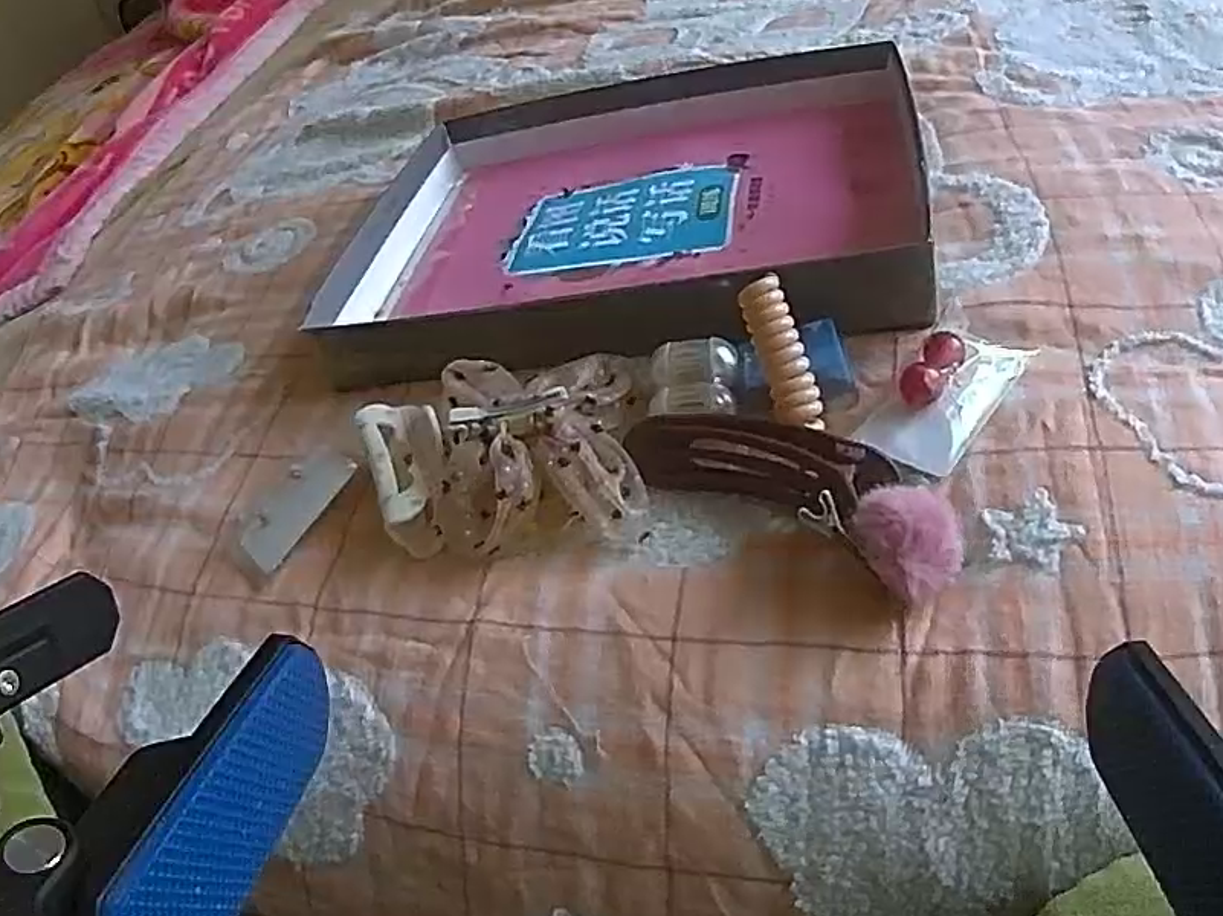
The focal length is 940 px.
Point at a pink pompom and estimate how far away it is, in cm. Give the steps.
Location: (907, 547)
Edges: (873, 487), (948, 585)
Span in the image = √((948 - 873)² + (585 - 487)²) = 123 px
Physical span ≈ 4.1 cm
Depth = focal length · physical span / span in the image = 940 · 4.1 / 123 = 31.3 cm
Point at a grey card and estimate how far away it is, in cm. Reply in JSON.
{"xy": [289, 524], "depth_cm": 38.3}
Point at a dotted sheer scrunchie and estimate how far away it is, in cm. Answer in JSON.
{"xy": [533, 455], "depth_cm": 35.3}
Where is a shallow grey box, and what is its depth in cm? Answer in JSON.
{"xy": [625, 318], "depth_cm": 40.3}
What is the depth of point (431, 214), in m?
0.566
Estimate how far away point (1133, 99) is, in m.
0.496
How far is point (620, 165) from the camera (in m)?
0.560
